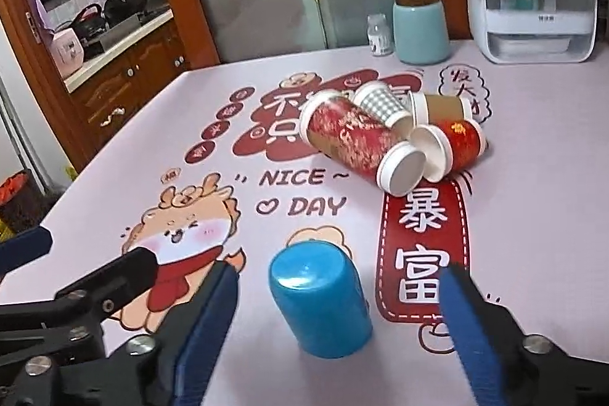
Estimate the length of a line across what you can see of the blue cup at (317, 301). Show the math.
Physical size ≈ 6.5 cm
Opposite edges: (284, 318), (359, 280)
Size in pixels = √((359 − 284)² + (318 − 280)²) = 84 px
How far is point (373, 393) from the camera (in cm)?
28.1
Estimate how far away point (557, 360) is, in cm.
7.3
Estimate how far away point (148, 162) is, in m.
0.646
